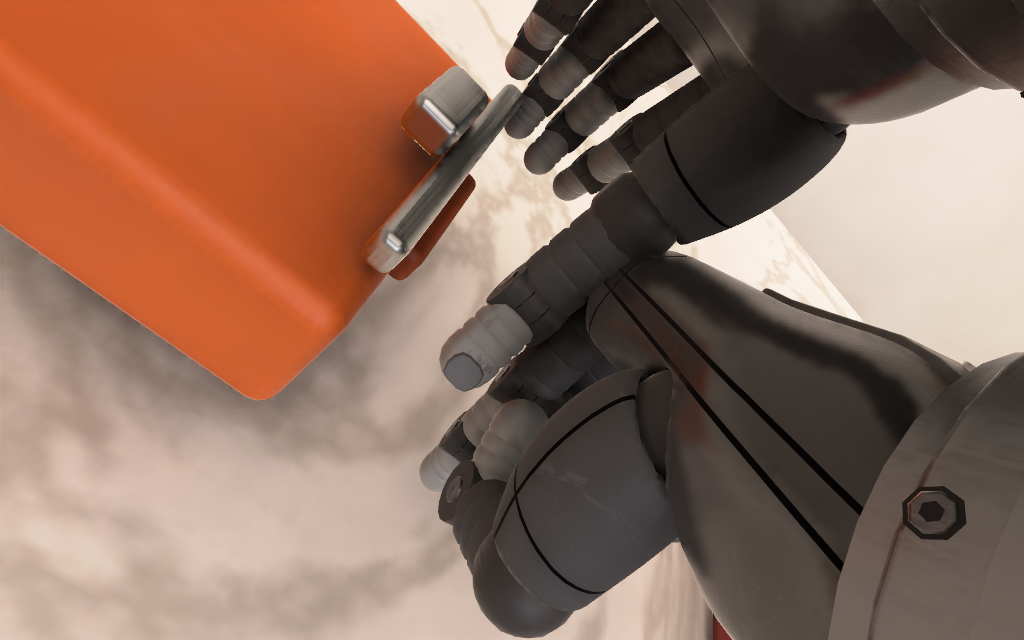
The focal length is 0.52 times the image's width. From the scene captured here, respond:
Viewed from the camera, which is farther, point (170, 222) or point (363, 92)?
point (363, 92)

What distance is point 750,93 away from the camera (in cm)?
9.4

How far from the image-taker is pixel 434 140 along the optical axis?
0.14m

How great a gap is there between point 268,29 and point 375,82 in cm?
3.0

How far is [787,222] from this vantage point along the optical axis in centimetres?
97.9

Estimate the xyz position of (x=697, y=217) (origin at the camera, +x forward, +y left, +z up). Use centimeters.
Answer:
(10.2, -3.5, 1.9)

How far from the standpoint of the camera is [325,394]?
0.19 meters

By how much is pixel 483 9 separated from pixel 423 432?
1.150 feet

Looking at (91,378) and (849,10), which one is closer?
(849,10)

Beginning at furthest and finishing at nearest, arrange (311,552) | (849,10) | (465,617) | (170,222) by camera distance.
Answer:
(465,617)
(311,552)
(170,222)
(849,10)

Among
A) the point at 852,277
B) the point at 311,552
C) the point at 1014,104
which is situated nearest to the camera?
the point at 311,552

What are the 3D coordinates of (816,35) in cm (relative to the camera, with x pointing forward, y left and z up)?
(6.9, -3.9, 3.6)

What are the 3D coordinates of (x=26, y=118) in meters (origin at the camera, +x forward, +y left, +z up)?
(0.098, 0.088, 0.036)

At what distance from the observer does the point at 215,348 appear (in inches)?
5.09

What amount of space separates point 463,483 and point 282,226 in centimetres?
6.7

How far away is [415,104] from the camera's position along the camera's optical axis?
0.13 meters

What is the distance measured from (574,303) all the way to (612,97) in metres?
0.10

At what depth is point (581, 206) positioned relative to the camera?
37.7cm

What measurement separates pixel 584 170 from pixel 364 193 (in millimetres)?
81

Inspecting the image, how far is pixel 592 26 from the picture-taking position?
0.500 feet

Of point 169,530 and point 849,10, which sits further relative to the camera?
point 169,530

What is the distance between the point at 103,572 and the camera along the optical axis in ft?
0.42

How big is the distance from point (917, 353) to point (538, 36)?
0.13 metres
